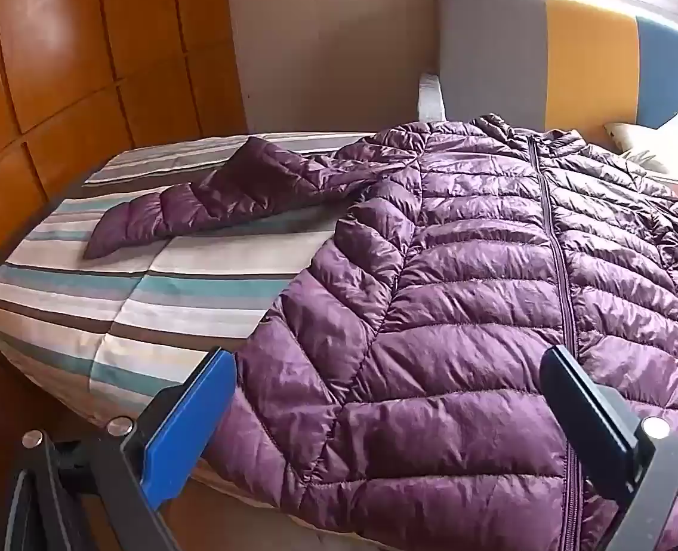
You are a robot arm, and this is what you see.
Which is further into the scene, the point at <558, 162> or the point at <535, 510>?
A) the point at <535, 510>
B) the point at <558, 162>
B
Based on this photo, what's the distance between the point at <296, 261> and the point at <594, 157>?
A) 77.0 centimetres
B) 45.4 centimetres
B
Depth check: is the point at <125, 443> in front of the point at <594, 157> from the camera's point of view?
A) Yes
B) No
A
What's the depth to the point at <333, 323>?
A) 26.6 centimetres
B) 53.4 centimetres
A
